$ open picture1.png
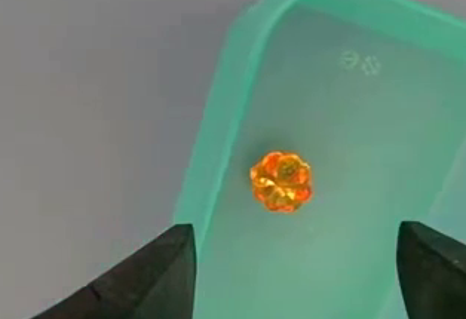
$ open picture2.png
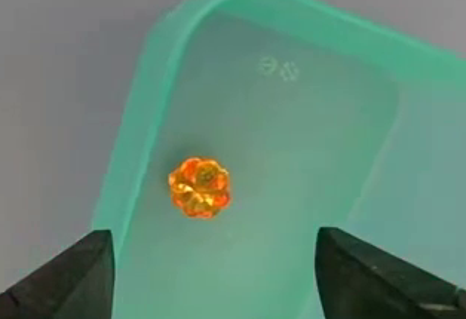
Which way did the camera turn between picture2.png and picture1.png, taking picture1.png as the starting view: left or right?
right
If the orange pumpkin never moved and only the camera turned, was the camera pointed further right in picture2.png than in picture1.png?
yes
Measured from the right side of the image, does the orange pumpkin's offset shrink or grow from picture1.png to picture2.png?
grow
